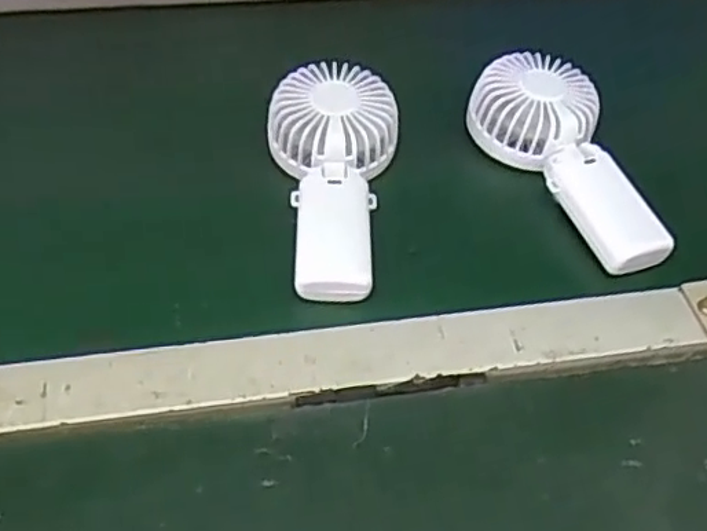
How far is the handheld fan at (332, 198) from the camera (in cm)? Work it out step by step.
Edges: (332, 61), (332, 303)
True size ≈ 15.3 cm
Size in the image = 303 - 61 = 242 px
Focal length ≈ 780 px
Depth = focal length * true size / size in the image = 780 * 15.3 / 242 = 49.3 cm
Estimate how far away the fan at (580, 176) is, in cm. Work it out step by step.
Edges: (485, 67), (673, 249)
True size ≈ 17.3 cm
Size in the image = sqrt((673 - 485)^2 + (249 - 67)^2) = 262 px
Depth = focal length * true size / size in the image = 780 * 17.3 / 262 = 51.5 cm
